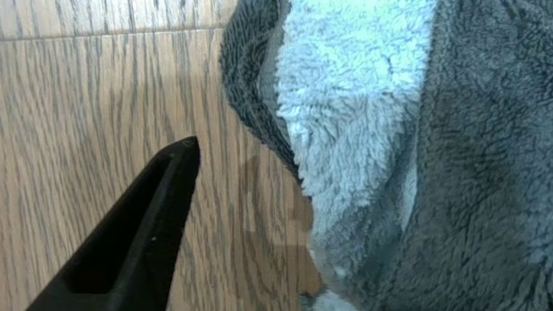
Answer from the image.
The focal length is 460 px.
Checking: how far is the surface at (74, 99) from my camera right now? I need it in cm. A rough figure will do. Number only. 21
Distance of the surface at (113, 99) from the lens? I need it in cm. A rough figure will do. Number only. 21
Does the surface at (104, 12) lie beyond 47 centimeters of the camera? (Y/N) N
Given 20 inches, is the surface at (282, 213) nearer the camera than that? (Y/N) Y
